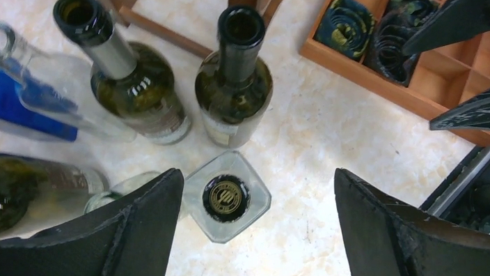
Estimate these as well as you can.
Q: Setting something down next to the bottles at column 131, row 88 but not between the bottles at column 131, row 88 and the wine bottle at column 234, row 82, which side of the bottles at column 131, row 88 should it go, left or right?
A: left
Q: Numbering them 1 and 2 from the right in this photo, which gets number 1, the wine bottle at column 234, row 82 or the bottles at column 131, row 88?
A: the wine bottle
